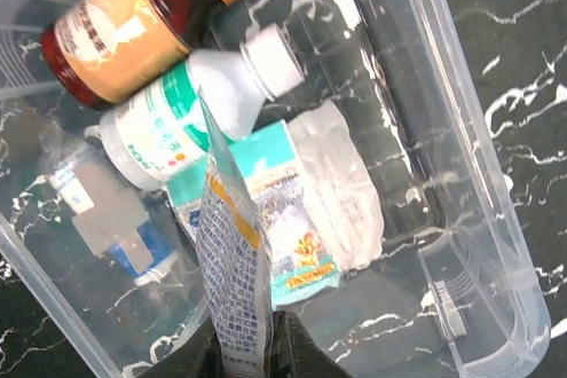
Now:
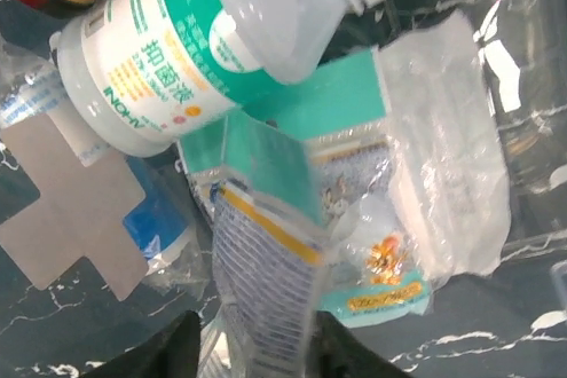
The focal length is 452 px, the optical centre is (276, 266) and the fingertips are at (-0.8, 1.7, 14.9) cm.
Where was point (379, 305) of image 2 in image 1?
[307, 281]
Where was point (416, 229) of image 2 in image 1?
[324, 228]
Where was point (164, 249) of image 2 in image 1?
[160, 262]
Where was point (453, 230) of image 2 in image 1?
[350, 231]
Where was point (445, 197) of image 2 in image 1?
[341, 210]
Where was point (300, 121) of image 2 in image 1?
[243, 165]
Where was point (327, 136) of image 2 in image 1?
[260, 173]
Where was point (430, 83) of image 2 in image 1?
[320, 140]
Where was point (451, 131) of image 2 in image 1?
[338, 168]
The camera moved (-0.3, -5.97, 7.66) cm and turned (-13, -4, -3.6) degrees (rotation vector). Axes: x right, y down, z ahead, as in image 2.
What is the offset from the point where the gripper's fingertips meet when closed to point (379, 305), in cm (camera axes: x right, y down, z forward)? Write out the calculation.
In image 1: (307, 281)
Lens distortion: small
Without the rotation = (307, 281) rotated by (13, 4, 3.6) degrees = (342, 180)
Parallax in y = 180 - 305 = -125 px
Pixels from centre = 180 - 266 = -86 px
Depth = (focal length * move down - pixels from centre * move ahead) / parallax = (452 * (-5.97) - (-86) * 7.66) / (-125) = (-2698.44 - (-658.76)) / (-125) = -2039.68 / (-125) = 16.3 cm
Right of the camera = (x - centre x) * depth / focal length = (379 - 276) * 16.3 / 452 = 3.7 cm
Down from the camera = (y - centre y) * depth / focal length = (305 - 266) * 16.3 / 452 = 1.4 cm
From the fingertips = (right, down, depth) - fingertips = (3.7, 1.4, 16.3) - (-0.8, 1.7, 14.9) = (4.5, -0.3, 1.4) cm
Is that point where the fingertips would close? maybe
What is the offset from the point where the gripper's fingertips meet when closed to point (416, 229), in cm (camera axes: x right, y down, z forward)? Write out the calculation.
In image 1: (324, 228)
Lens distortion: small
Without the rotation = (324, 228) rotated by (13, 4, 3.6) degrees = (365, 124)
Parallax in y = 124 - 229 = -105 px
Pixels from centre = 124 - 266 = -142 px
Depth = (focal length * move down - pixels from centre * move ahead) / parallax = (452 * (-5.97) - (-142) * 7.66) / (-105) = (-2698.44 - (-1087.72)) / (-105) = -1610.72 / (-105) = 15.3 cm
Right of the camera = (x - centre x) * depth / focal length = (416 - 276) * 15.3 / 452 = 4.7 cm
Down from the camera = (y - centre y) * depth / focal length = (229 - 266) * 15.3 / 452 = -1.3 cm
From the fingertips = (right, down, depth) - fingertips = (4.7, -1.3, 15.3) - (-0.8, 1.7, 14.9) = (5.5, -3.0, 0.4) cm
Is that point where the fingertips would close? no
